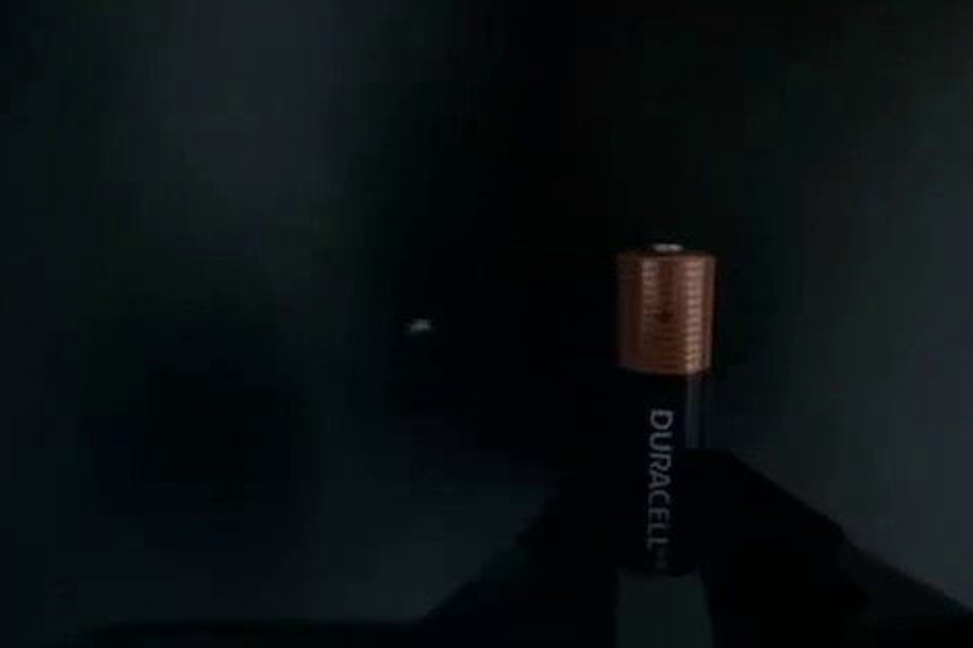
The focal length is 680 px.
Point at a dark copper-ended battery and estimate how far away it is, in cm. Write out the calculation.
Pixel: (667, 273)
Opposite edges: (615, 408), (705, 410)
Apparent size = √((705 - 615)² + (410 - 408)²) = 90 px
Real size ≈ 1.3 cm
Distance = focal length · real size / apparent size = 680 · 1.3 / 90 = 9.8 cm
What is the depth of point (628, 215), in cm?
10.8
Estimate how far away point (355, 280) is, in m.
0.103
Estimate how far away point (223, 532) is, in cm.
10.9
